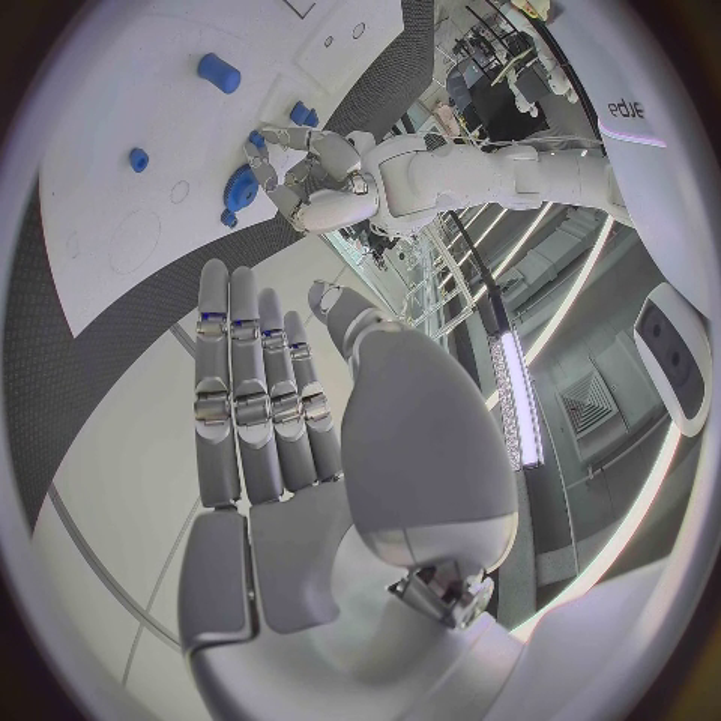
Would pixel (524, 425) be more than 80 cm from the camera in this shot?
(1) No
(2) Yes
1
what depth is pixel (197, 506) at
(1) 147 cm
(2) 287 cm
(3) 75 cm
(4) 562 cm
3
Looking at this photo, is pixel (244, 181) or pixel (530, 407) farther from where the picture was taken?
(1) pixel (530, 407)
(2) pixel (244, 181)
1
